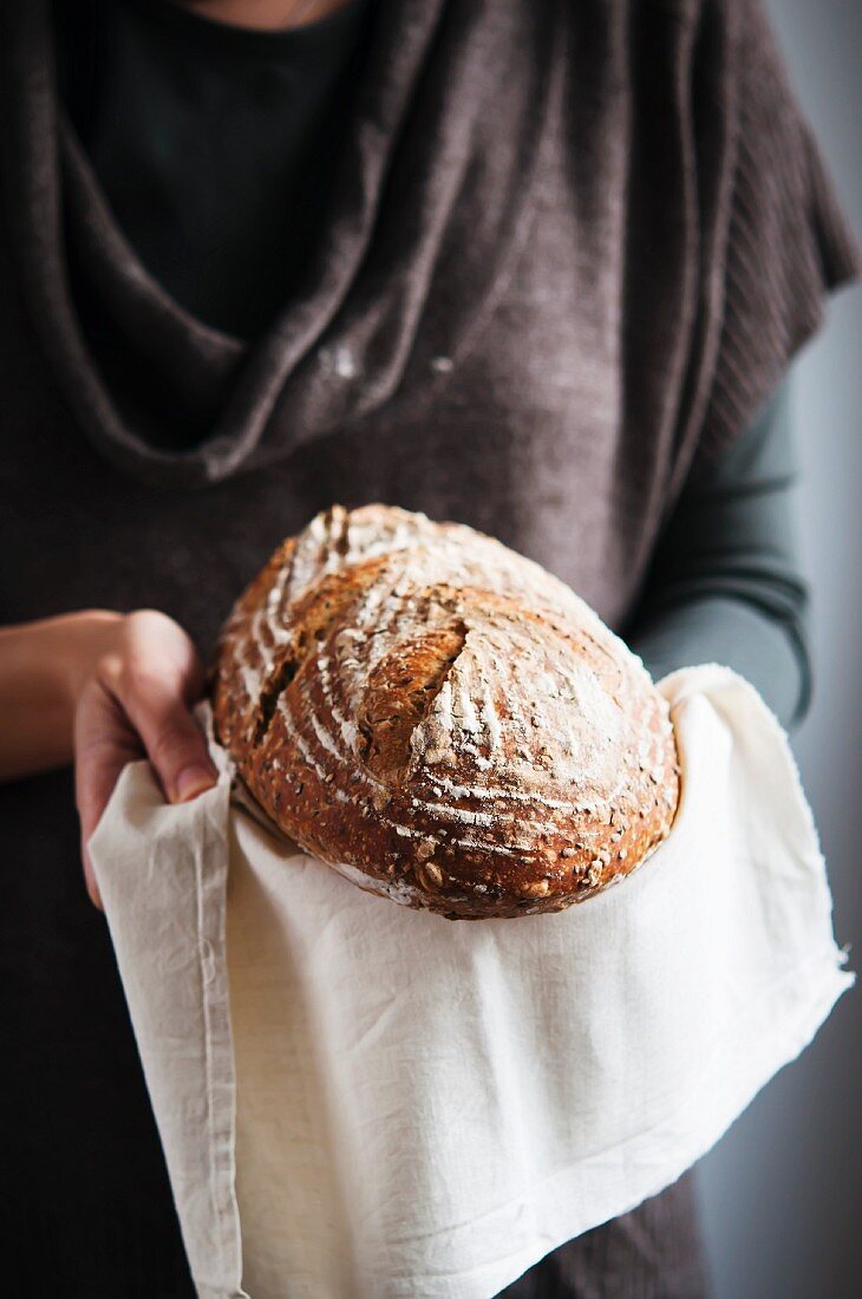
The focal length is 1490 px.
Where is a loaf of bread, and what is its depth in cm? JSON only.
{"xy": [443, 719], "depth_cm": 64.0}
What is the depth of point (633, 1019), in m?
0.697
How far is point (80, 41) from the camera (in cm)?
93.9
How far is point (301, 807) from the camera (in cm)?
67.3
